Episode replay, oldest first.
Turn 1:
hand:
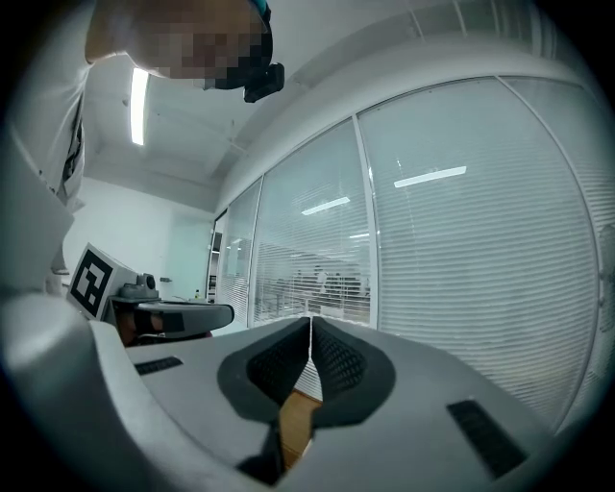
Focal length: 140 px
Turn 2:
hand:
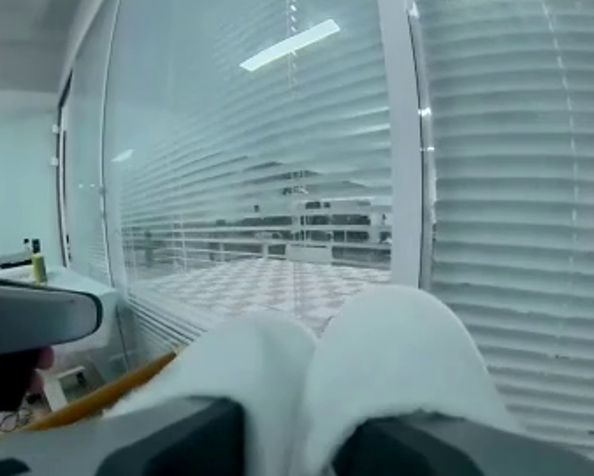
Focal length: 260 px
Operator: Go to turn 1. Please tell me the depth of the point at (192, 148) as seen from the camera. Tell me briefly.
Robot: Estimated at 1.86 m.
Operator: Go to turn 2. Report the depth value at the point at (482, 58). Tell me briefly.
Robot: The depth is 0.23 m.
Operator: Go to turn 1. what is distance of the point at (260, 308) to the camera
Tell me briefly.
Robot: Maybe 1.04 m.
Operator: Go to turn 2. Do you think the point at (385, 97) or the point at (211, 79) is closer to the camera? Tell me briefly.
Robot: Looks like the point at (385, 97).
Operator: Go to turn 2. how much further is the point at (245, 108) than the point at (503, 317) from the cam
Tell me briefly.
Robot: Depth difference is 0.20 m.
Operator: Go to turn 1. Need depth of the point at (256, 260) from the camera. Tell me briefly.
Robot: It's 1.19 m away.
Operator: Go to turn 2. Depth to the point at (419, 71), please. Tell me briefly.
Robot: Its depth is about 0.26 m.
